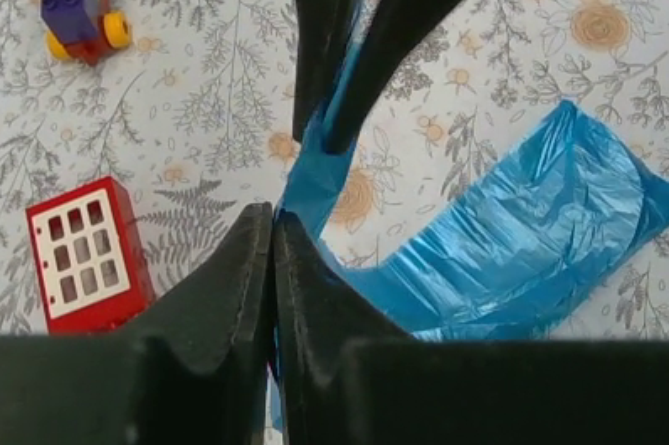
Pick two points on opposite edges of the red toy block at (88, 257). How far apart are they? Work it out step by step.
Real size ≈ 6.7 cm
Edges: (38, 271), (139, 245)
Size in pixels = √((139 − 38)² + (271 − 245)²) = 104 px
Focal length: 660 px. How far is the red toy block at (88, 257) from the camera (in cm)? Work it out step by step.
Depth = focal length × real size ÷ size in pixels = 660 × 6.7 ÷ 104 = 42.5 cm
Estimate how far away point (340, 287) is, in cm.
9.6
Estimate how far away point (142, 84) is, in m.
0.513
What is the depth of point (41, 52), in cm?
54.3
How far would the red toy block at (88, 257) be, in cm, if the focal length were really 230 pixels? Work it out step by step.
Depth = focal length × real size ÷ size in pixels = 230 × 6.7 ÷ 104 = 14.8 cm
